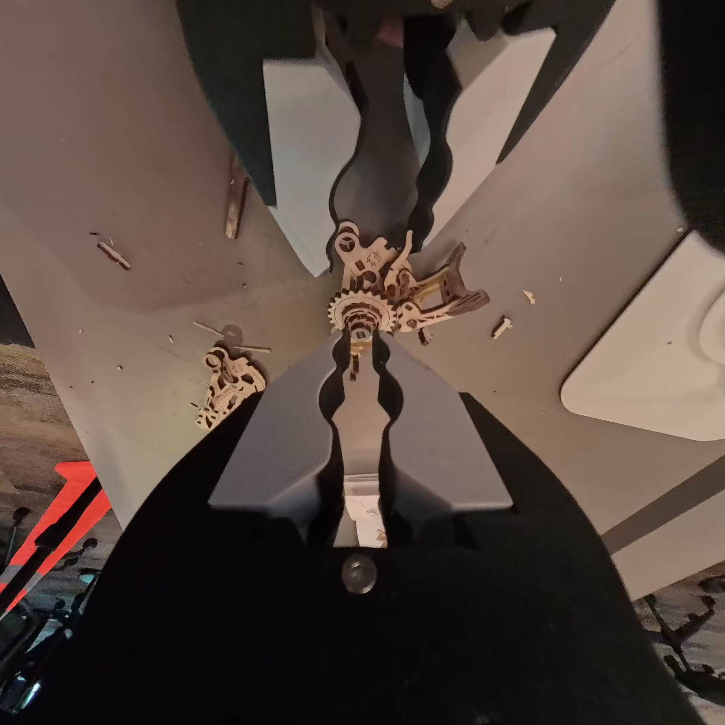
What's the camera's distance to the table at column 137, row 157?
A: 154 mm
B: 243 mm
A: 154 mm
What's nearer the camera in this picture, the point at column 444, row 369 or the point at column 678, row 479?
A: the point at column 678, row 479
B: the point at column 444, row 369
B: the point at column 444, row 369
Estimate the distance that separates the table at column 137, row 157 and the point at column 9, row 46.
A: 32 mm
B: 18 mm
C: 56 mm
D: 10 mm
C: 56 mm
